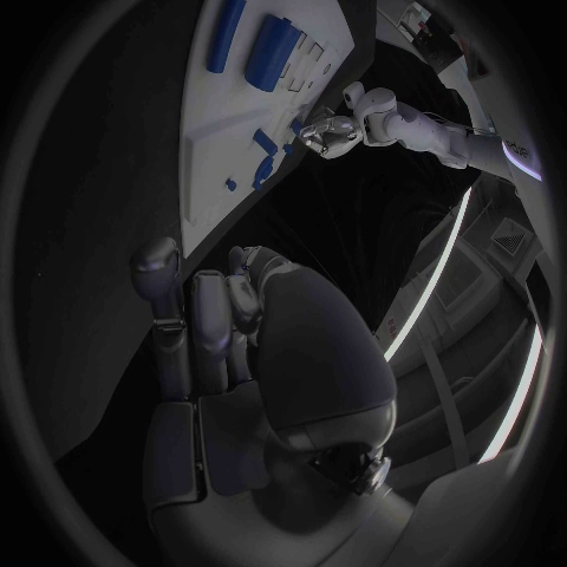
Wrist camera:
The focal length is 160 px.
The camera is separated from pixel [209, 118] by 0.115 m.
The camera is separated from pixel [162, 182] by 0.127 m.
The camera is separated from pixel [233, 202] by 0.346 m.
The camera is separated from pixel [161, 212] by 0.153 m.
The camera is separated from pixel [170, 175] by 0.133 m.
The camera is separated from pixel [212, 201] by 0.226 m.
